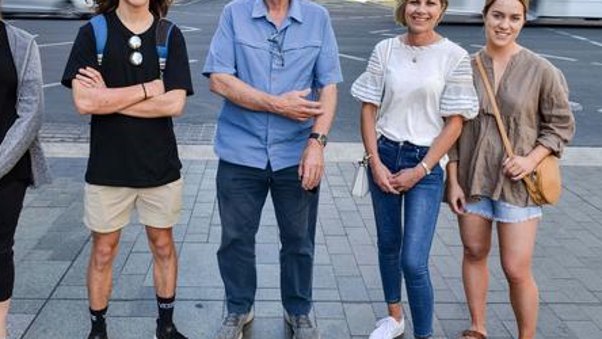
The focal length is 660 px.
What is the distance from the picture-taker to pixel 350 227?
5.02 metres

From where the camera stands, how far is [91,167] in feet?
9.53

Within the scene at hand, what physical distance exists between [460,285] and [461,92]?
5.39 feet

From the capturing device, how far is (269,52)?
303 centimetres

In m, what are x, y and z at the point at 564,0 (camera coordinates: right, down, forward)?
(8.84, -5.68, 22.63)

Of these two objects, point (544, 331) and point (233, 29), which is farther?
point (544, 331)

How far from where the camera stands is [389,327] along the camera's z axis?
3413 mm

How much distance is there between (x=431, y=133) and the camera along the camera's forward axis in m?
3.00

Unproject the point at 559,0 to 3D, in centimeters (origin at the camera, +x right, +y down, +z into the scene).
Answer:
(867, -569, 2265)

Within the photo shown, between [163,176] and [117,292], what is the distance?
1.21m

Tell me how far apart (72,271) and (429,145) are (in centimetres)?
239

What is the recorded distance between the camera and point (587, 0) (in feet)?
74.3

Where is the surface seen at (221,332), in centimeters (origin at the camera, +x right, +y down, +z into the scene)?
(-40, 83, 337)

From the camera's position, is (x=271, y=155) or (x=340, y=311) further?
(x=340, y=311)

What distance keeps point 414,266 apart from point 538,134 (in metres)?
0.81

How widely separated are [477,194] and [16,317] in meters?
2.47

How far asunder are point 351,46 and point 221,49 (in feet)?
44.2

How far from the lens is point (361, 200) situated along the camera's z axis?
5606mm

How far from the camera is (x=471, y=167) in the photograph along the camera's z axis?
3.06 metres

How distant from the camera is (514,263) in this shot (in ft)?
10.2

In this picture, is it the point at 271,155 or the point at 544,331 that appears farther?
the point at 544,331
